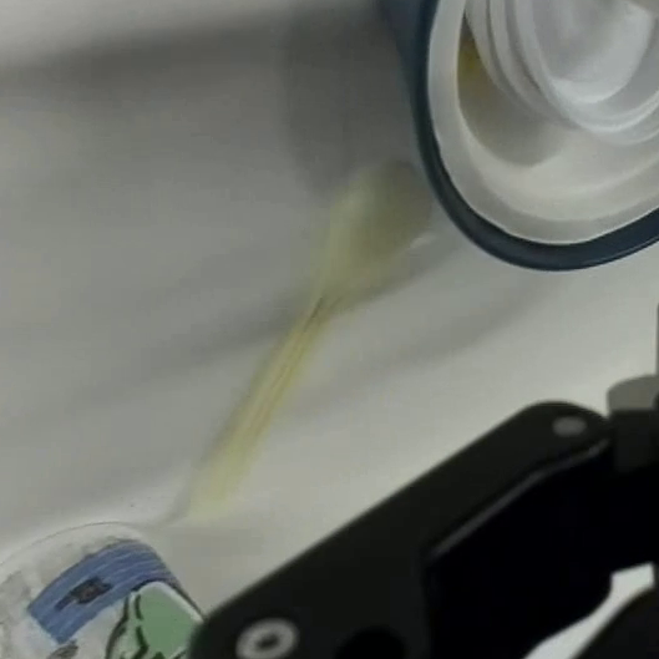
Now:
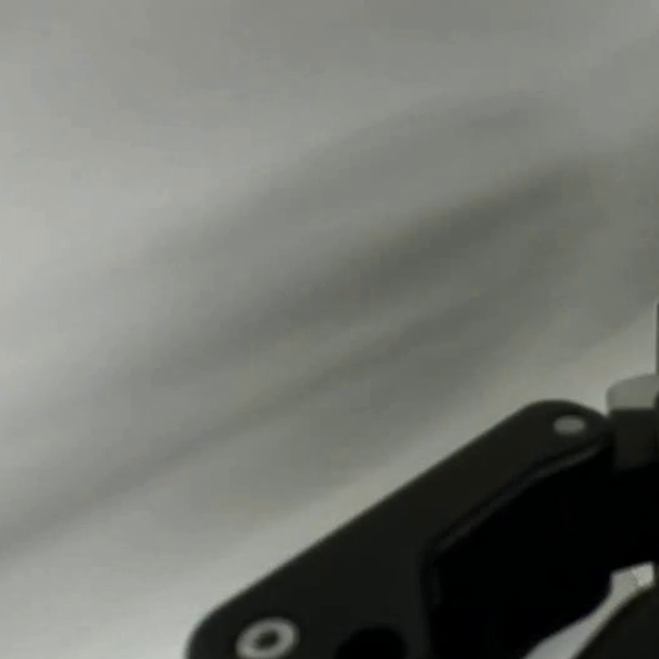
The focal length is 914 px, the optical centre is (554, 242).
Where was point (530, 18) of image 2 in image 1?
out of view
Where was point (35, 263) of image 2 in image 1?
out of view
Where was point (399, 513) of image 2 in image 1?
on the gripper
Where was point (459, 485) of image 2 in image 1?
on the gripper
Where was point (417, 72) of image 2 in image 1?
out of view
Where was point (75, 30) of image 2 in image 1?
out of view
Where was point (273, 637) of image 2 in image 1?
on the gripper
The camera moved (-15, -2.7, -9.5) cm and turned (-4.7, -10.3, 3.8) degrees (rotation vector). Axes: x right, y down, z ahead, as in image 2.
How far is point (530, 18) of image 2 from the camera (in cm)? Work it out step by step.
Same point in image 1: out of view, so can't triangulate
Estimated depth: about 22.6 cm
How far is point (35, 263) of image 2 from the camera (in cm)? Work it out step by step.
Same point in image 1: out of view, so can't triangulate
Estimated depth: about 18.9 cm
